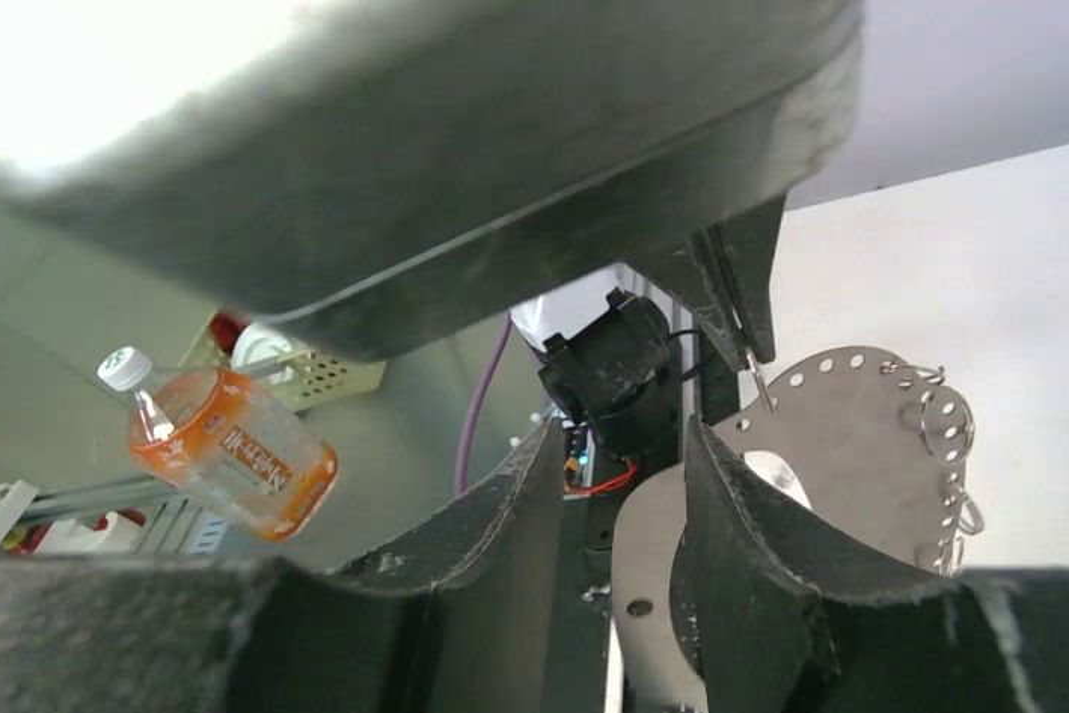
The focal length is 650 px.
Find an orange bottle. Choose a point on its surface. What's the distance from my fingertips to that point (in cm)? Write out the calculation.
Where the fingertips would meet: pixel (622, 435), depth ≈ 14.9 cm
Orange bottle: pixel (217, 437), depth ≈ 50.0 cm
Forward = object depth − fingertip depth = 50.0 − 14.9 = 35.1 cm
Right of the fingertips ≈ -31.7 cm
Down from the fingertips ≈ 4.2 cm
Distance = √(forward² + right² + down²) = √(35.1² + (-31.7)² + 4.2²) = 47.5 cm
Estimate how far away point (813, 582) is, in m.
0.066
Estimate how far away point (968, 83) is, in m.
0.604
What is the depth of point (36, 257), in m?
1.151
